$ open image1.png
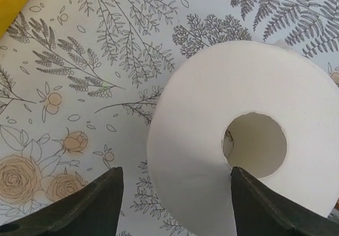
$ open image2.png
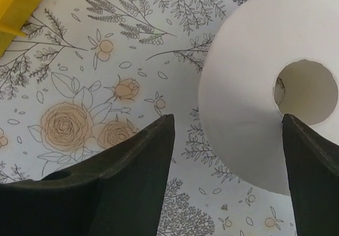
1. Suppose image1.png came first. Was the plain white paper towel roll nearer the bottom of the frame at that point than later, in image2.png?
yes
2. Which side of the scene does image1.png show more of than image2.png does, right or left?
right
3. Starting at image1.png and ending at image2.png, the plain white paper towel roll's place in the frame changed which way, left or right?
right
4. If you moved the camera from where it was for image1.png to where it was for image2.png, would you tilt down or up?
down
